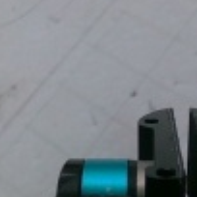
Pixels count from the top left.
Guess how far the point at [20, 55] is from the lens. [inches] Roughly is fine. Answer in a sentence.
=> From where the picture was taken, the point at [20, 55] is about 6 inches away.
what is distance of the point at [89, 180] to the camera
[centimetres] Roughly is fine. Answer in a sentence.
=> The point at [89, 180] appears at a camera distance of 8 centimetres.
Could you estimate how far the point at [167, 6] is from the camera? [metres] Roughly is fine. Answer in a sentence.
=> The z-distance from the camera to the point at [167, 6] is 0.17 metres.
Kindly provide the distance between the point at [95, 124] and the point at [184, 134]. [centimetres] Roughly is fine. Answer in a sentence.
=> As the crow flies, the point at [95, 124] to the point at [184, 134] is 3 centimetres.
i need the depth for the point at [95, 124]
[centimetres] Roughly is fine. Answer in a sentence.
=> The depth of the point at [95, 124] is 15 centimetres.
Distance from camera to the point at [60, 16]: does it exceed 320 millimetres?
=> No.
